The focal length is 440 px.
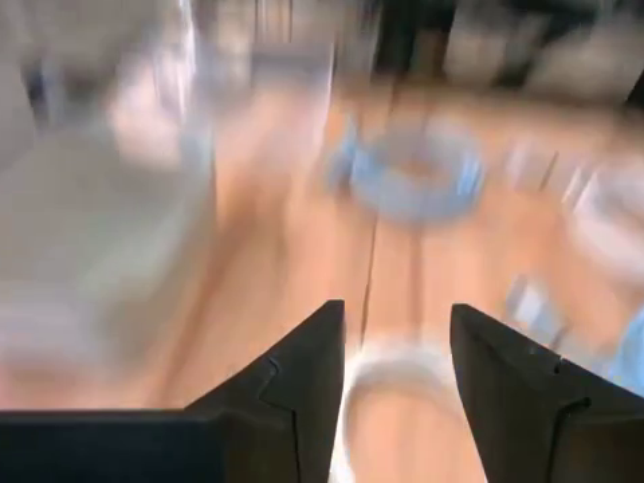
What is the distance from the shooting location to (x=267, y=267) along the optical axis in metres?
0.35

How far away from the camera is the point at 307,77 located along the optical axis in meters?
0.58

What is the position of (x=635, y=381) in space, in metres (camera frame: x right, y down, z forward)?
(0.220, 0.099, 0.284)

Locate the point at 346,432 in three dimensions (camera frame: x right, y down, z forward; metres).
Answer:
(0.016, 0.118, 0.266)

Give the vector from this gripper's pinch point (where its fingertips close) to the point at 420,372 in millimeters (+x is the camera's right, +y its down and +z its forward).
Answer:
(49, 71, 187)

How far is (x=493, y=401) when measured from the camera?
0.254 feet

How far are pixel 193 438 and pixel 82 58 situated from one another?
0.63m

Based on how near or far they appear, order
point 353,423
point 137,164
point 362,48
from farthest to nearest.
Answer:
point 362,48 > point 137,164 > point 353,423

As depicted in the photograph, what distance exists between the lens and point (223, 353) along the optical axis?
301 millimetres

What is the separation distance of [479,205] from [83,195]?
1.200 feet

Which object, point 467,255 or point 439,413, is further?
point 467,255

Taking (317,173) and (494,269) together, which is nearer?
(494,269)

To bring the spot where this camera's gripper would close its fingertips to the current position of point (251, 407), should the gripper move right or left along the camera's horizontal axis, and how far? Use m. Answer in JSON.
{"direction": "left", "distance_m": 0.029}

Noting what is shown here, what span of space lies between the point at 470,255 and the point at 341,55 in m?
0.39

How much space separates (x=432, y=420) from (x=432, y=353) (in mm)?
49

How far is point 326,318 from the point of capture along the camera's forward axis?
3.76 inches

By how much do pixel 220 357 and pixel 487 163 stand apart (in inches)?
13.70

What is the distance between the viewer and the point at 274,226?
389 mm

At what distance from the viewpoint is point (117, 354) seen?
291mm

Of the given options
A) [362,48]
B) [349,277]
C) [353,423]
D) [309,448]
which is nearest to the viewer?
[309,448]

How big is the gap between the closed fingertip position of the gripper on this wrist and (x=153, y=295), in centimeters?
22.5

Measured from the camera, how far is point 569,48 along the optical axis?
1.901 ft

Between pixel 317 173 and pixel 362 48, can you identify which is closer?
pixel 317 173

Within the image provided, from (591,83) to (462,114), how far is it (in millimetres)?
220

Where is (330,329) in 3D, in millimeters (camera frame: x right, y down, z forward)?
(2, 18, 89)

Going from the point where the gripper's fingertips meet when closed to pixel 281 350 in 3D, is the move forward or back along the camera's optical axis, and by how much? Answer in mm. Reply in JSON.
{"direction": "back", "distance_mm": 28}

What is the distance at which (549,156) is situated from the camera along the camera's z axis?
1.601ft
